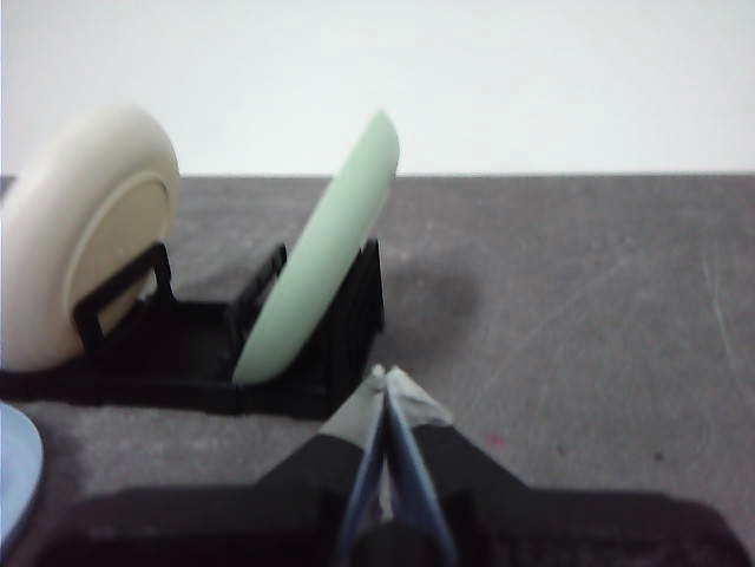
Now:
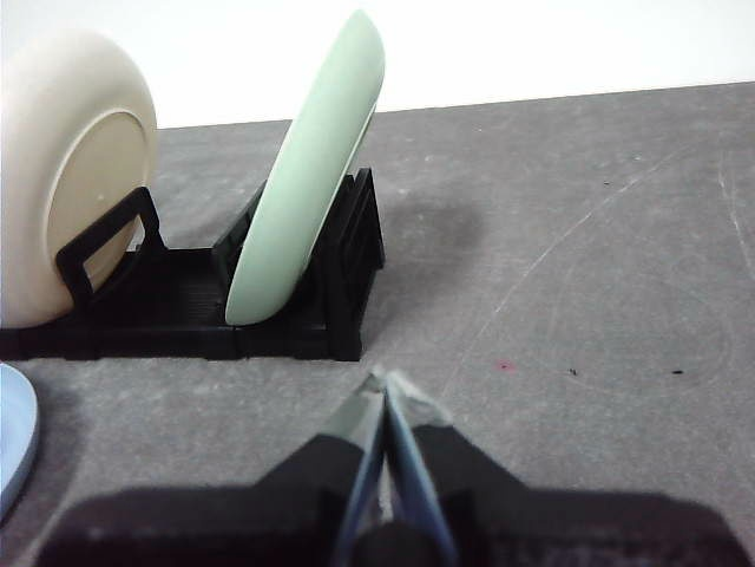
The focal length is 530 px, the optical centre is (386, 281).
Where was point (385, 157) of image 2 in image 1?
[389, 221]
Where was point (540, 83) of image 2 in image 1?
[539, 160]
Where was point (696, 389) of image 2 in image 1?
[675, 475]
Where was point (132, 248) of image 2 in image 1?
[142, 297]
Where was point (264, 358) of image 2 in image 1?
[264, 416]
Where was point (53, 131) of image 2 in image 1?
[88, 193]
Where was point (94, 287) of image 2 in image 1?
[104, 335]
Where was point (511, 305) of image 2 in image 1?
[503, 378]
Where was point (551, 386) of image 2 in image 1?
[539, 464]
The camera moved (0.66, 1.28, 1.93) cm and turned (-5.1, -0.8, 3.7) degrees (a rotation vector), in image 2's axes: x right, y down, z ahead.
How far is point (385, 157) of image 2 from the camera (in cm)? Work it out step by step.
Match in image 1: (389, 221)
Lens distortion: small
Corrected for the turn = (389, 221) rotated by (5.1, 0.8, -3.7) degrees = (391, 172)
Disparity in y = 172 − 157 = 15 px
Pixels from centre = 172 − 281 = -109 px
Depth = (focal length × move down − pixels from centre × move ahead) ÷ disparity = (530 × 1.28 − (-109) × 1.93) ÷ 15 = (678.4 − (-210.37)) ÷ 15 = 888.77 ÷ 15 = 59.3 cm
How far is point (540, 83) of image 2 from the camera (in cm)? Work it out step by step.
Match in image 1: (539, 160)
Lens distortion: small
Corrected for the turn = (539, 160) rotated by (5.1, 0.8, -3.7) degrees = (541, 98)
Disparity in y = 98 − 83 = 15 px
Pixels from centre = 98 − 281 = -183 px
Depth = (focal length × move down − pixels from centre × move ahead) ÷ disparity = (530 × 1.28 − (-183) × 1.93) ÷ 15 = (678.4 − (-353.19)) ÷ 15 = 1031.59 ÷ 15 = 68.8 cm
